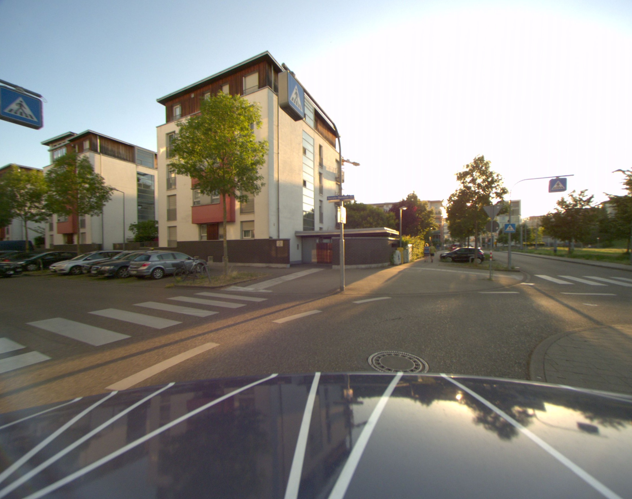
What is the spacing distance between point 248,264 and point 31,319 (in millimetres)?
11784

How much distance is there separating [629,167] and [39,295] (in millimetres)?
35952

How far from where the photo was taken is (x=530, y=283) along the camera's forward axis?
1222 centimetres

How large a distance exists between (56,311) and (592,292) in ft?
61.6

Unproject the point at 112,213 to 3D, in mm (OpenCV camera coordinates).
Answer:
(-24757, -4369, 29793)

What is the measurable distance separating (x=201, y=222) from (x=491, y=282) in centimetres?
1928

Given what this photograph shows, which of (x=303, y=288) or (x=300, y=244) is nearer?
(x=303, y=288)

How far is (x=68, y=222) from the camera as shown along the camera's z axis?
2943cm

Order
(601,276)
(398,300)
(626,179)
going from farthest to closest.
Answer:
(626,179)
(601,276)
(398,300)

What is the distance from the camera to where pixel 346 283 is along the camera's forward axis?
11.5 meters

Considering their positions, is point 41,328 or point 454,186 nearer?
point 41,328

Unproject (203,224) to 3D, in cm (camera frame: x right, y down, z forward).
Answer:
(-881, -197, 1914)

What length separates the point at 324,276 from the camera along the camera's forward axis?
12959 millimetres

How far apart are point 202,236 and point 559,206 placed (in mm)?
44528

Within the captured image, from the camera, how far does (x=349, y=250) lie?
15.0 meters

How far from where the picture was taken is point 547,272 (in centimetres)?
1678

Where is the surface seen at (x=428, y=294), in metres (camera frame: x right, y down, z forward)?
(4.44, 1.76, 9.53)

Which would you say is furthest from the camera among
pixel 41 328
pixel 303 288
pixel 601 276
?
pixel 601 276

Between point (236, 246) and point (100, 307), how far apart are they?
1098cm

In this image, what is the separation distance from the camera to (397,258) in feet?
58.2

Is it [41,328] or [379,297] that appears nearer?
[41,328]

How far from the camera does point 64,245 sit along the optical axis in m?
31.3

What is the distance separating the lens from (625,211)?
712 inches
